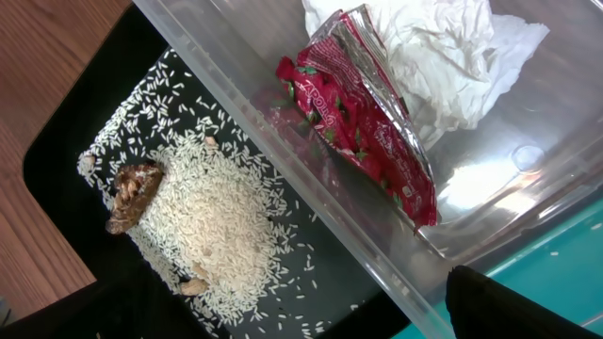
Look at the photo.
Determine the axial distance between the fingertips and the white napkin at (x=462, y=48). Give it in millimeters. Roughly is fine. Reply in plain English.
The forward distance from the fingertips along the gripper's axis to the white napkin at (x=462, y=48) is 105 millimeters.

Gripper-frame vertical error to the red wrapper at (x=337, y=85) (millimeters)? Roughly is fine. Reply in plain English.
In the eye-in-hand camera, the up/down gap between the gripper's aim and the red wrapper at (x=337, y=85) is 39 millimeters up.

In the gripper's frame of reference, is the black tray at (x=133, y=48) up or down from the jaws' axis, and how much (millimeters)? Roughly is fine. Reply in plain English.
In the gripper's own frame, the vertical correction needed to align with the black tray at (x=133, y=48) is 54 millimeters up.

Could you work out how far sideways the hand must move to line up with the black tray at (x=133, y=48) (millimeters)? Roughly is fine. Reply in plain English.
The side-to-side move that centers the gripper on the black tray at (x=133, y=48) is 127 millimeters left.

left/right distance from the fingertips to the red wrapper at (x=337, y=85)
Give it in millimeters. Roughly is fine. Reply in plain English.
Relative to the jaws, the side-to-side position of the red wrapper at (x=337, y=85) is 21 millimeters right.

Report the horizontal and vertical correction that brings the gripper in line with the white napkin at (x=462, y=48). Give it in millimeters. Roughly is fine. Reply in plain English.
Aiming the tool tip at the white napkin at (x=462, y=48) without moving forward requires 86 millimeters right and 59 millimeters up.

